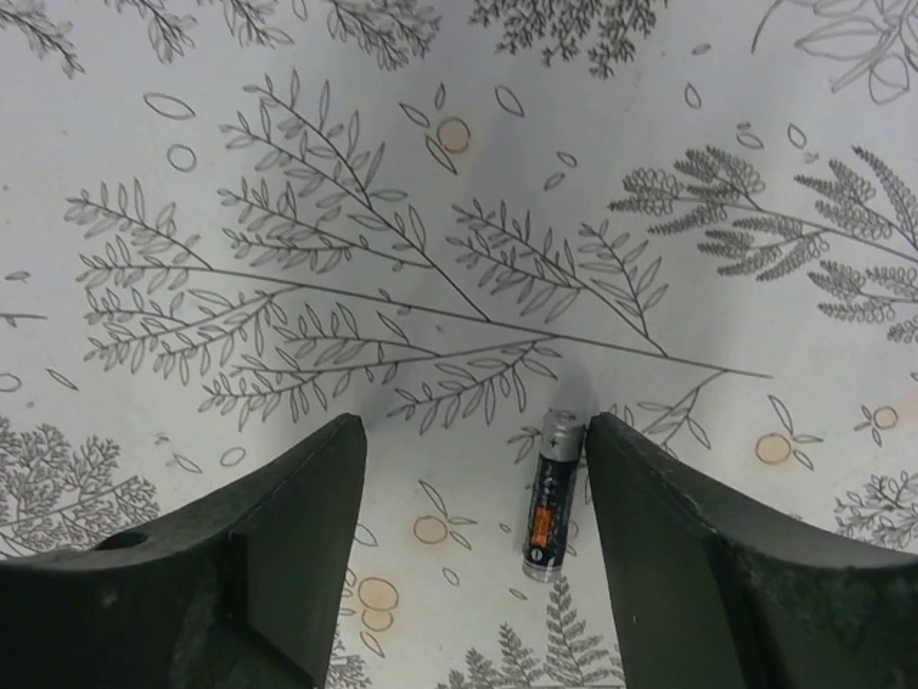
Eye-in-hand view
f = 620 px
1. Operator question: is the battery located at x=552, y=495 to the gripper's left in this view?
No
